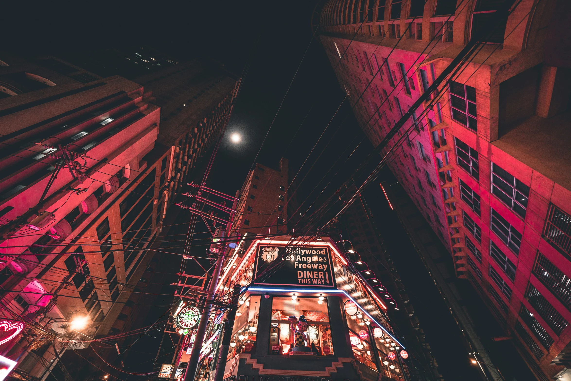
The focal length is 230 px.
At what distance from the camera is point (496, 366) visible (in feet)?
98.1

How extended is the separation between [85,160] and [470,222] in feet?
103

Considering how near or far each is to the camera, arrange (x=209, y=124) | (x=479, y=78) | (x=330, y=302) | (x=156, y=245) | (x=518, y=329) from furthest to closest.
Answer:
1. (x=209, y=124)
2. (x=156, y=245)
3. (x=518, y=329)
4. (x=330, y=302)
5. (x=479, y=78)

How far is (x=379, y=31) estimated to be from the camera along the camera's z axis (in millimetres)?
24719

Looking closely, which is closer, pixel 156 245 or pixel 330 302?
pixel 330 302

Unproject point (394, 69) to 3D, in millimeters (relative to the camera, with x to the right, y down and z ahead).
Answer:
(9889, -11061, 20625)

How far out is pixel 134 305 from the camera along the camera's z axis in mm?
43125

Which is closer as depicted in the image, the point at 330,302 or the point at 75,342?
the point at 330,302

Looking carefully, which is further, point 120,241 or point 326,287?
point 120,241

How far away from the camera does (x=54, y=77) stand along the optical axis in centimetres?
2483

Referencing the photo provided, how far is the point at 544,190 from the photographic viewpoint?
10.0 meters

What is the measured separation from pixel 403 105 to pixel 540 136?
41.0ft

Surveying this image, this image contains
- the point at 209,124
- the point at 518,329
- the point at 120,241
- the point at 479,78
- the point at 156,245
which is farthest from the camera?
the point at 209,124

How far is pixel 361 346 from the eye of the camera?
13484 millimetres

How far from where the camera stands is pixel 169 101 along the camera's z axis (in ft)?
143

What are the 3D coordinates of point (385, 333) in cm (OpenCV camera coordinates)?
(730, 1038, 1648)

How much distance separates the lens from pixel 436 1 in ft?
50.9

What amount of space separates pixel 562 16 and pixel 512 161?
19.9 ft

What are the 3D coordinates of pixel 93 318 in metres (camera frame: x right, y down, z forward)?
(-24.70, 16.50, 29.19)

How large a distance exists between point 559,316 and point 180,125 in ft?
155

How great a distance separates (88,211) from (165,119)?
80.0 feet

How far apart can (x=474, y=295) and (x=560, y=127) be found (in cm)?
3639

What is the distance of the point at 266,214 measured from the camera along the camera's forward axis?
42.6 meters
